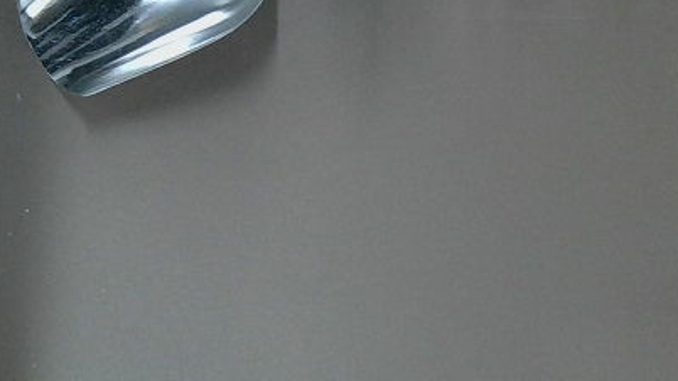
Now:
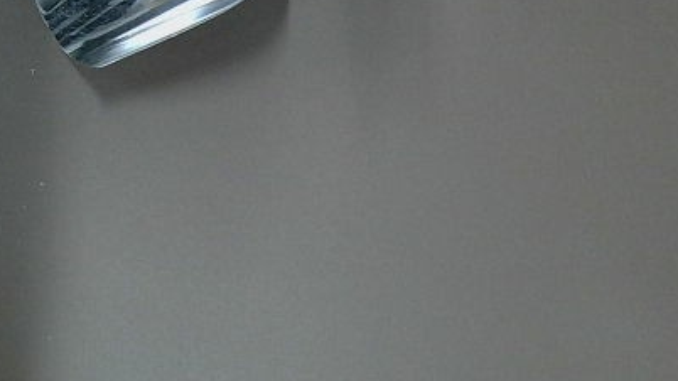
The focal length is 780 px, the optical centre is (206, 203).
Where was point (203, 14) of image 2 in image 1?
[193, 43]
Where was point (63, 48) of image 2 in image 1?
[50, 74]
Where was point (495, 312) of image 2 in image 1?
[481, 342]
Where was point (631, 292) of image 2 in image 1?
[617, 322]
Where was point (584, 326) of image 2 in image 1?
[570, 356]
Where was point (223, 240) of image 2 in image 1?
[210, 267]
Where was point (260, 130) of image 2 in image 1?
[248, 158]
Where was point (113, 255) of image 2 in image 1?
[100, 282]
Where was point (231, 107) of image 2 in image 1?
[219, 134]
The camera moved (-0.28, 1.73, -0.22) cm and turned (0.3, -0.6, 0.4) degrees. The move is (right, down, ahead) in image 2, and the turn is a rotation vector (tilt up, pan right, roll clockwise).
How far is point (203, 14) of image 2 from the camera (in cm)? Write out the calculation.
Same point in image 1: (193, 43)
Lens distortion: small
Corrected for the turn = (193, 43) rotated by (-0.3, 0.6, -0.4) degrees = (200, 47)
Shift in y = 47 - 14 = 33 px
Pixels from centre = 47 - 203 = -156 px
Depth = (focal length * move down - pixels from centre * move ahead) / shift = (780 * 1.73 - (-156) * (-0.22)) / 33 = (1349.4 - 34.32) / 33 = 1315.08 / 33 = 39.9 cm
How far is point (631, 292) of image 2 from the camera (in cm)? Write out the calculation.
Same point in image 1: (617, 322)
Lens distortion: small
Corrected for the turn = (617, 322) rotated by (-0.3, 0.6, -0.4) degrees = (629, 324)
Shift in y = 324 - 292 = 32 px
Pixels from centre = 324 - 203 = 121 px
Depth = (focal length * move down - pixels from centre * move ahead) / shift = (780 * 1.73 - 121 * (-0.22)) / 32 = (1349.4 - (-26.62)) / 32 = 1376.02 / 32 = 43.0 cm
